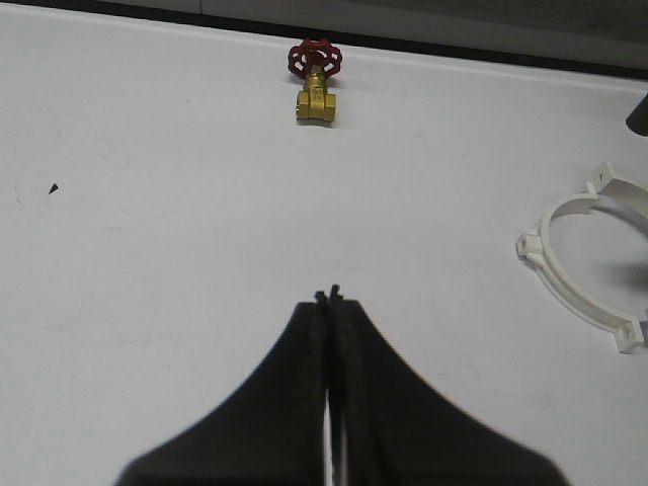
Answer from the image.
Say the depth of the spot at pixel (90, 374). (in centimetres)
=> 29.5 cm
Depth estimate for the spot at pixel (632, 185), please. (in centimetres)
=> 43.6 cm
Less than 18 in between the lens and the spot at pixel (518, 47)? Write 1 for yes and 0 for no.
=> 0
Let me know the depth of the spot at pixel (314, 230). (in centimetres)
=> 38.7 cm
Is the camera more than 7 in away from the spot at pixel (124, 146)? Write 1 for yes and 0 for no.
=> 1
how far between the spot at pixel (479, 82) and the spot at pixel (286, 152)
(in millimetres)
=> 249 mm
